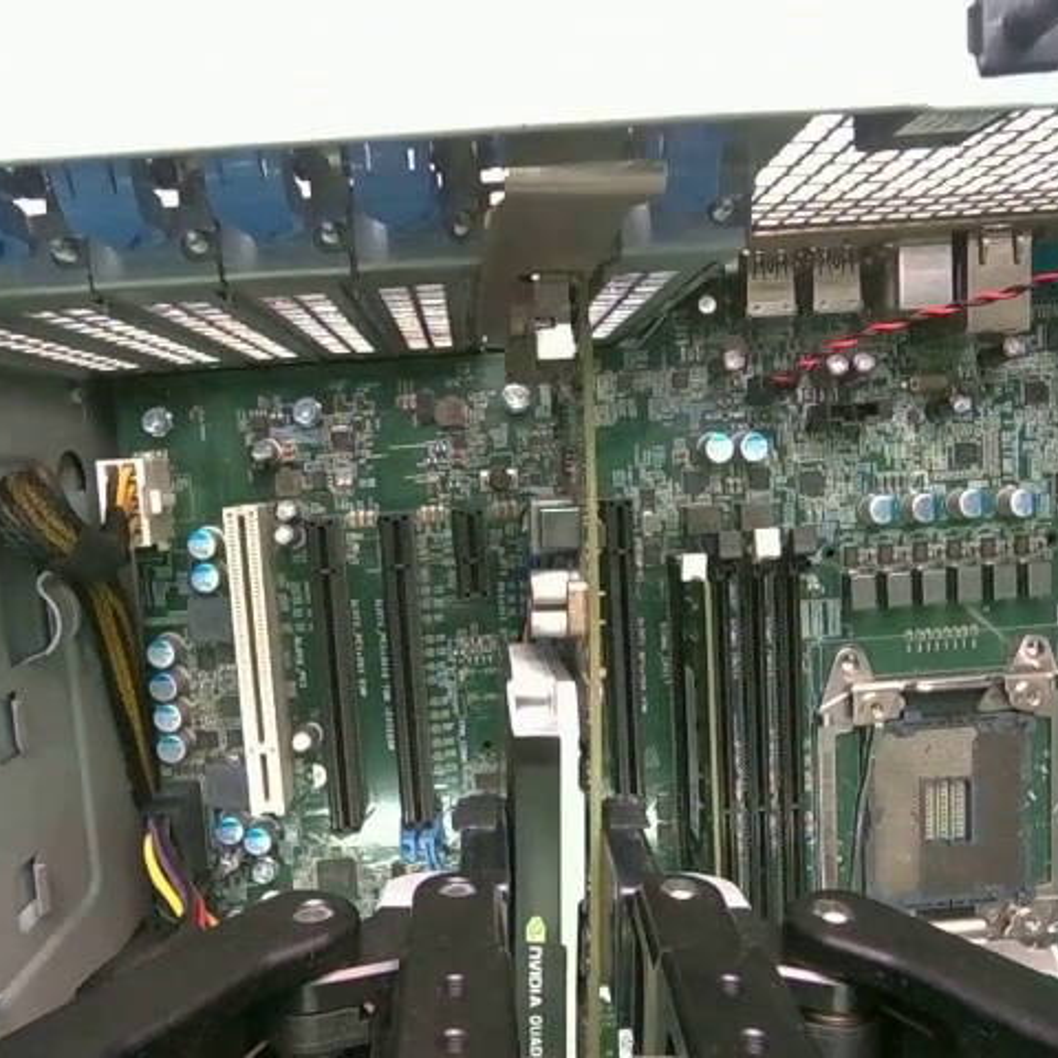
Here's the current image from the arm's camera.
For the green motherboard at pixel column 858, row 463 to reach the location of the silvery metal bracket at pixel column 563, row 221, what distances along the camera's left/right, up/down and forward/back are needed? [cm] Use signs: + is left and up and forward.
9.4, 2.4, -12.4
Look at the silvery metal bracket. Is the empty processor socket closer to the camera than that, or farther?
farther
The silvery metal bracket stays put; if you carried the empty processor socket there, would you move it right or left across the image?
left
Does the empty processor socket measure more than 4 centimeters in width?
Yep.
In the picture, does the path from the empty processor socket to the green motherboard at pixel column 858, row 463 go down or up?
up
